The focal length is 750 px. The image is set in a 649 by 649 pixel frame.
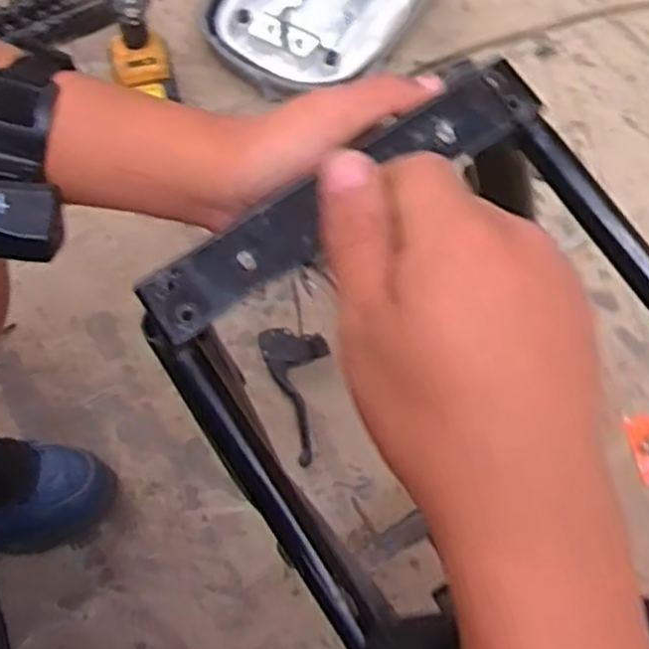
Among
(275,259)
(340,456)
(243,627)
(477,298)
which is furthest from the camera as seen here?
(340,456)

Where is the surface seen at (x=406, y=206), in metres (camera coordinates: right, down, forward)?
(0.026, -0.038, 0.238)

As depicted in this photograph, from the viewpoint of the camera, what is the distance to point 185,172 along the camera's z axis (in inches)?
14.26

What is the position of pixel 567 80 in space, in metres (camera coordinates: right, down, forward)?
(0.349, -0.350, 1.073)

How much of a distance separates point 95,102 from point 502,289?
236 mm

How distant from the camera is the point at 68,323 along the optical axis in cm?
87.5

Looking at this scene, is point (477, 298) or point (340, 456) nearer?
point (477, 298)

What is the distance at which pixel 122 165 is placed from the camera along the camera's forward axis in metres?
0.361

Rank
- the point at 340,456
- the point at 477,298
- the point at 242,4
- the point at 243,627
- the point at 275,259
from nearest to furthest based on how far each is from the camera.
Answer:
the point at 477,298 → the point at 275,259 → the point at 243,627 → the point at 340,456 → the point at 242,4

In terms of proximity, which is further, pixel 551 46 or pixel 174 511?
pixel 551 46

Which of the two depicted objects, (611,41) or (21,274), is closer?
(21,274)

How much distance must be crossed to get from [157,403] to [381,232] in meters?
0.647

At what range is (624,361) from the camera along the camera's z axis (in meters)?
0.889

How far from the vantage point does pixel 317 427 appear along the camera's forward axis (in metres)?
0.844

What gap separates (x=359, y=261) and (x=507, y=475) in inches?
3.09

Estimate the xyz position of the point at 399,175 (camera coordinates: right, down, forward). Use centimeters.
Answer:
(2.4, -4.9, 24.5)

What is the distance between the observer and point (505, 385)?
21.3 centimetres

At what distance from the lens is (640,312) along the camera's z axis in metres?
0.934

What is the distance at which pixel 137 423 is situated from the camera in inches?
32.66

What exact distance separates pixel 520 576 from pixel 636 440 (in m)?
0.707

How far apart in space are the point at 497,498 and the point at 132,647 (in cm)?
63.0

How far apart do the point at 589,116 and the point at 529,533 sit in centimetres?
96.2

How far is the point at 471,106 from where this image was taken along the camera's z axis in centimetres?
35.8
